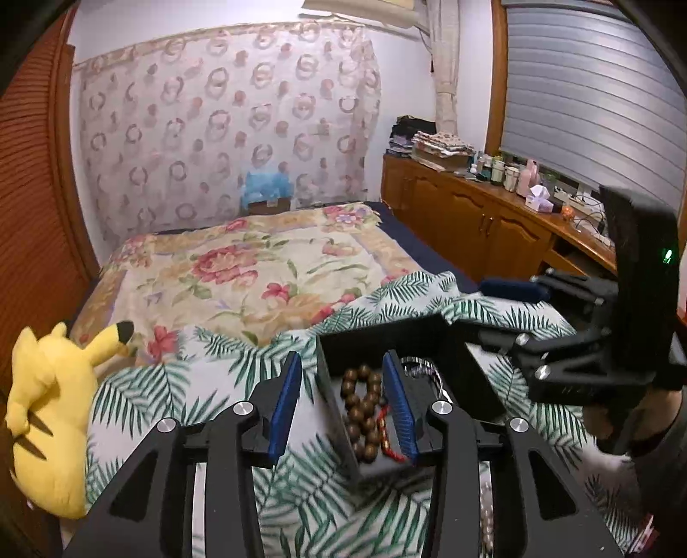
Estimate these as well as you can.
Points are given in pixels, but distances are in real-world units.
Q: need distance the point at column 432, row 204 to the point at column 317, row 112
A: About 42.2 inches
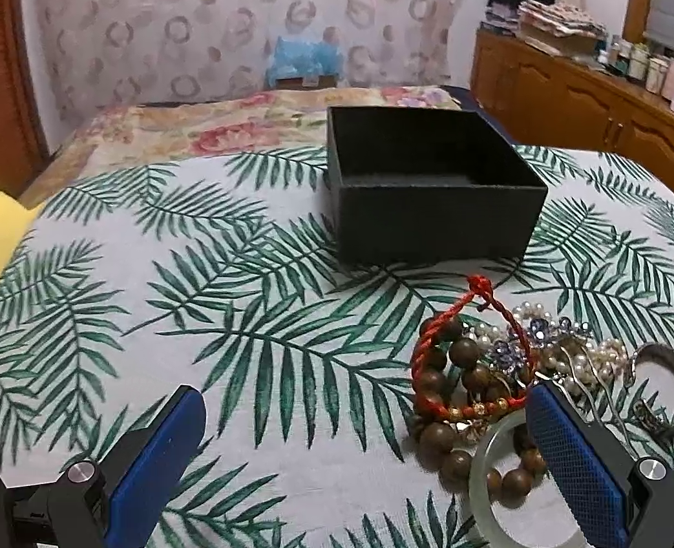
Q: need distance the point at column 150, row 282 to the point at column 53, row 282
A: About 3.3 inches
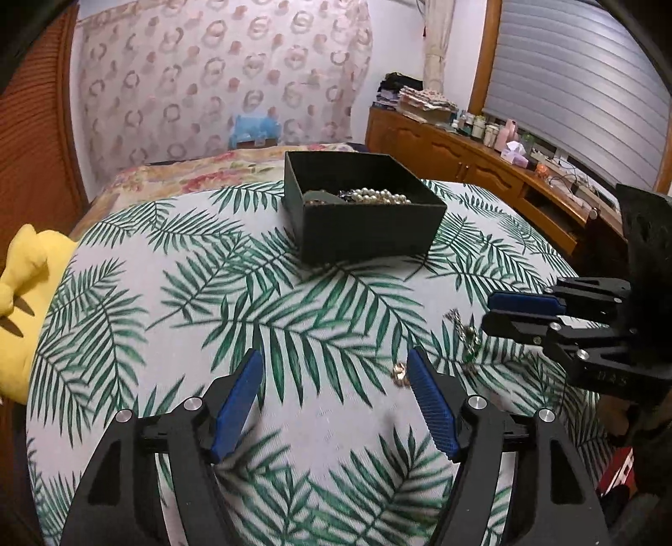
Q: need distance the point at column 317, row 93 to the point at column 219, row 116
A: About 30.7 inches
